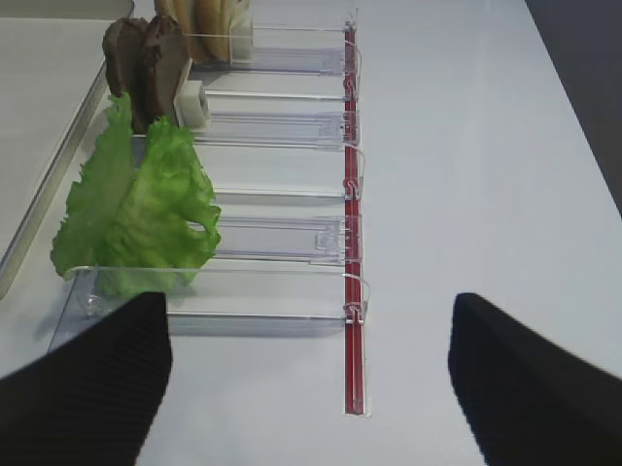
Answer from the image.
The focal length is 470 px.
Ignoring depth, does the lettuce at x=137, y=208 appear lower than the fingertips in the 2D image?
No.
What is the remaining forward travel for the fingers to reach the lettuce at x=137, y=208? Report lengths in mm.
Roughly 164 millimetres.
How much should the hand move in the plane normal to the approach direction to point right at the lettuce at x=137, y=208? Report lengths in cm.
In the tool frame, pointing the fingers straight at the lettuce at x=137, y=208 calls for a shift of 10.4 centimetres left and 3.1 centimetres down.
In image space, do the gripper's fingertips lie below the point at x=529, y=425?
No.
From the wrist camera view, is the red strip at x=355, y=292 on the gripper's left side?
No.
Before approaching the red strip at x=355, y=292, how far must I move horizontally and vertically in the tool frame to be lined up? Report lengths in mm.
The gripper should go 29 millimetres right and 95 millimetres down.
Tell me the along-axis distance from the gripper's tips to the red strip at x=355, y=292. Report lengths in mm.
172 millimetres in the pointing direction.
